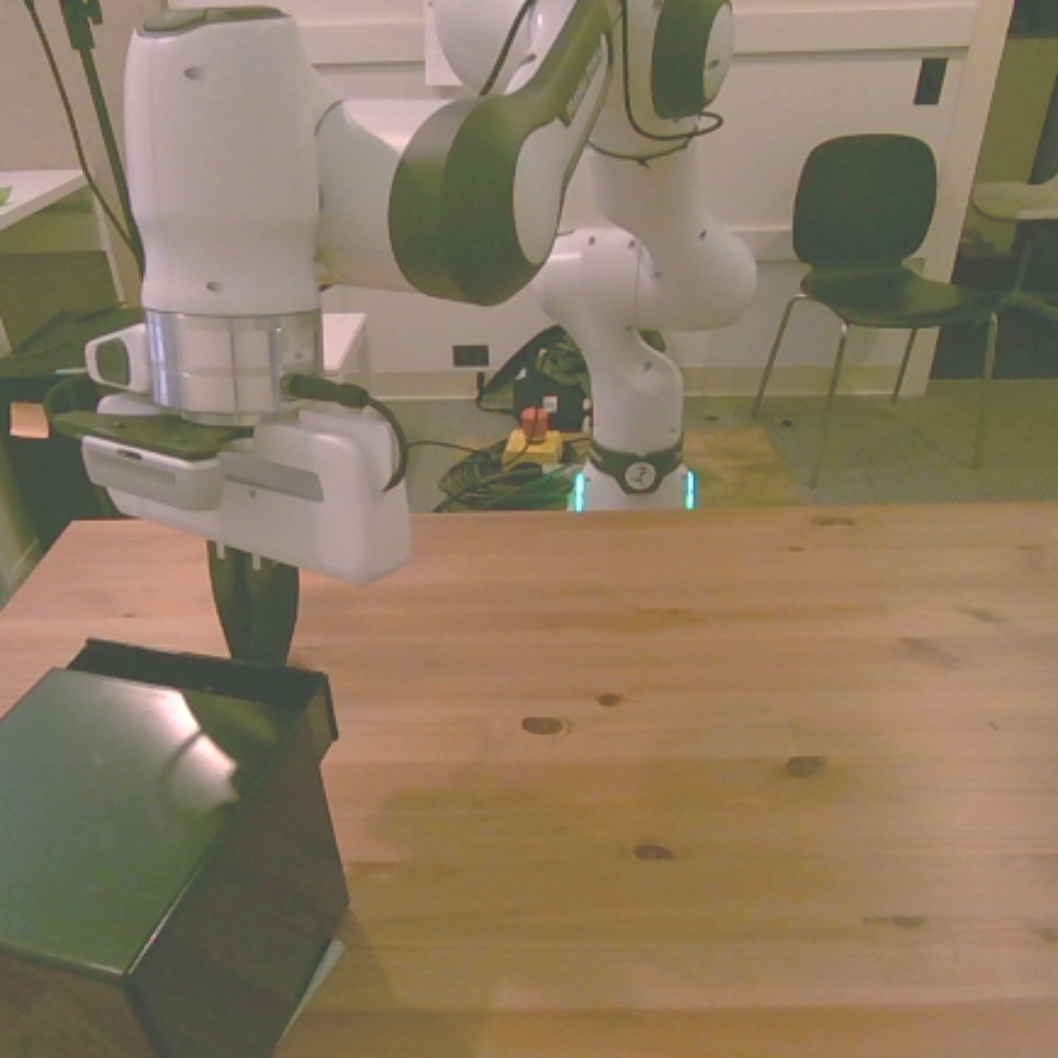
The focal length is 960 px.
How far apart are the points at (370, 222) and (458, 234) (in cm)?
5.0
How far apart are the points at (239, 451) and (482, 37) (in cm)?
32.1
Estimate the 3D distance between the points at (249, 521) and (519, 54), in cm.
33.4
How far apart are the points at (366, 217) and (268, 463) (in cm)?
13.0
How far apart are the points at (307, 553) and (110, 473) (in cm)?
15.0
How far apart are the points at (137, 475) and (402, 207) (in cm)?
20.9
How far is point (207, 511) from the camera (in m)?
0.506
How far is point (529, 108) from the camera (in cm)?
46.5
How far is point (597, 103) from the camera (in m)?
0.565
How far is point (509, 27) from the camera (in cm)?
57.5
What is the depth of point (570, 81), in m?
0.510
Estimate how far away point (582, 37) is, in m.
0.532
